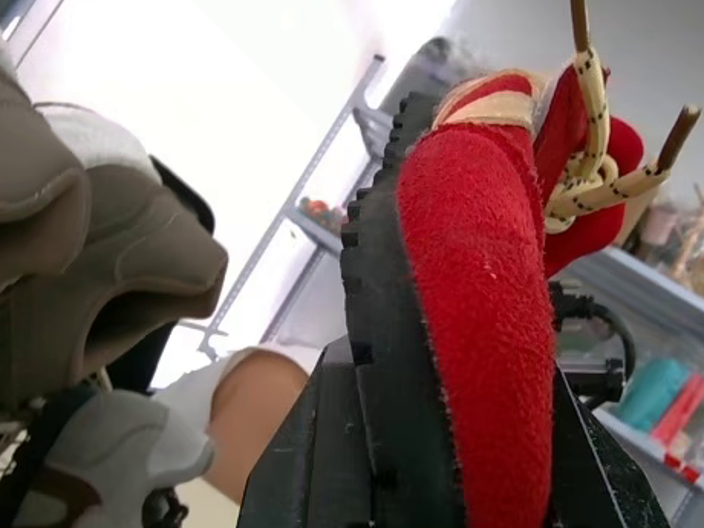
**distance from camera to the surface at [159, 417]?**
9.8 inches

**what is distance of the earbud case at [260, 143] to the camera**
Not in frame

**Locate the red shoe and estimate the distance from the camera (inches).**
[488, 331], 2.4 inches

